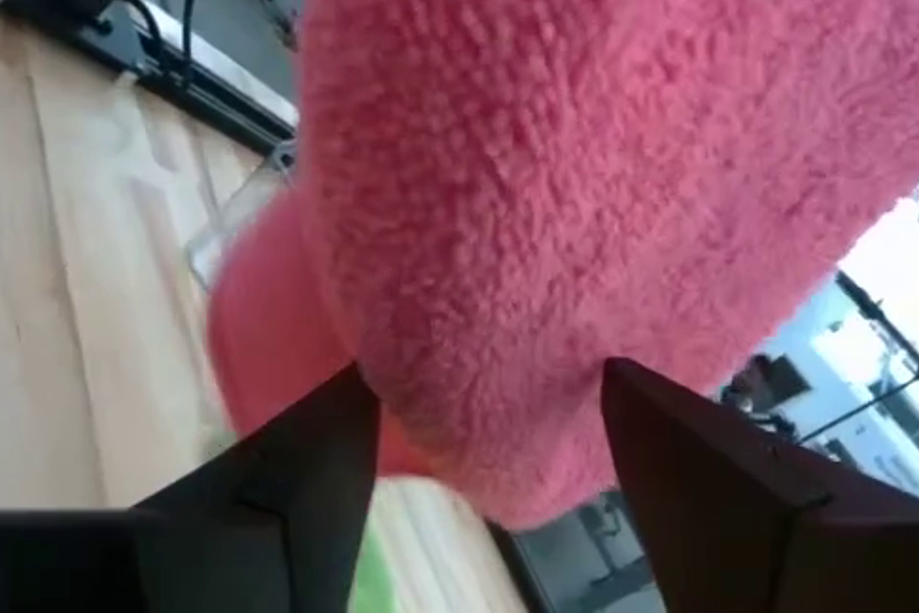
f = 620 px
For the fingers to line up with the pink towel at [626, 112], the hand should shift 15 millimeters to the right.
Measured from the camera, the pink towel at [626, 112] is 85 millimeters away.
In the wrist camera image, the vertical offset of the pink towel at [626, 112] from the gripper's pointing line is 47 millimeters up.
